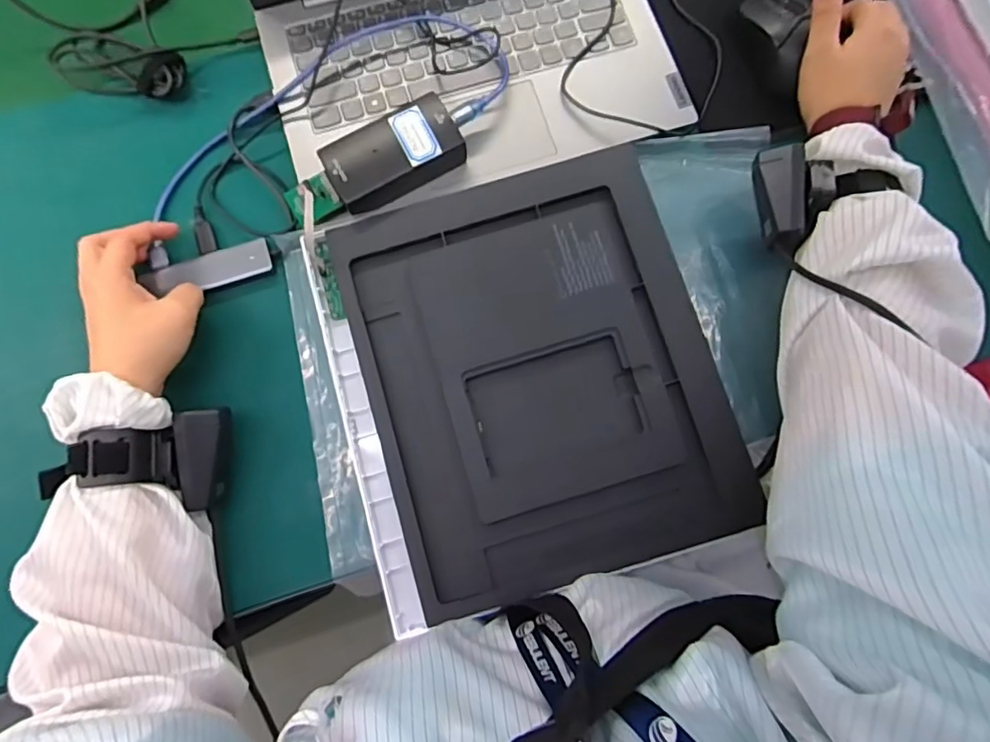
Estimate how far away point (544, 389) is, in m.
0.383
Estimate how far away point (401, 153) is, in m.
0.402
